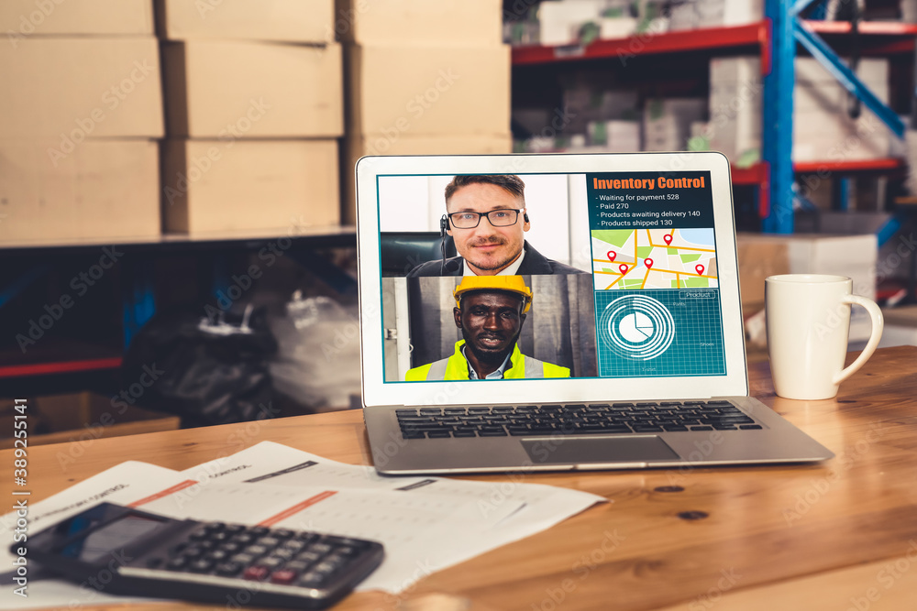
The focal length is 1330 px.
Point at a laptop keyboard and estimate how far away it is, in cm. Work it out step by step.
Location: (571, 420)
Edge pixels: (398, 422), (750, 417)
Apparent size = √((750 − 398)² + (422 − 417)²) = 352 px
Real size ≈ 26.4 cm
Depth = focal length × real size ÷ apparent size = 1330 × 26.4 ÷ 352 = 99.8 cm
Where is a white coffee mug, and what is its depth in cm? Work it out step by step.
Location: (813, 332)
Edge pixels: (810, 398), (816, 274)
Apparent size = √((816 − 810)² + (398 − 274)²) = 124 px
Real size ≈ 10.2 cm
Depth = focal length × real size ÷ apparent size = 1330 × 10.2 ÷ 124 = 109.4 cm
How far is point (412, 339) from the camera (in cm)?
104.9
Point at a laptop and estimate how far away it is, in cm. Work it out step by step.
Location: (565, 317)
Edge pixels: (359, 277), (829, 452)
Apparent size = √((829 − 359)² + (452 − 277)²) = 502 px
Real size ≈ 40.0 cm
Depth = focal length × real size ÷ apparent size = 1330 × 40.0 ÷ 502 = 106.0 cm
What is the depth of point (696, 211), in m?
1.091
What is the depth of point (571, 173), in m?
1.089
